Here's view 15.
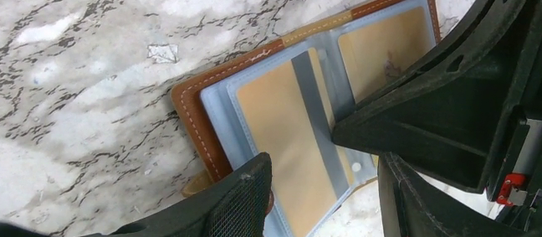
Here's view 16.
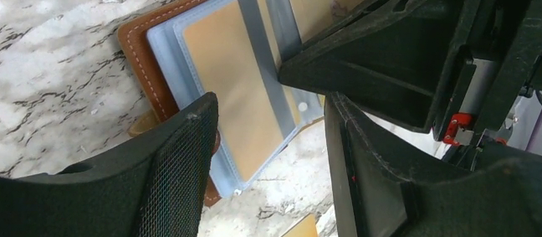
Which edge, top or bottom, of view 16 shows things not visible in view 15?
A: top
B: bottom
B
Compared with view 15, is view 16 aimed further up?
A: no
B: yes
A
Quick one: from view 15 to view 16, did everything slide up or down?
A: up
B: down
A
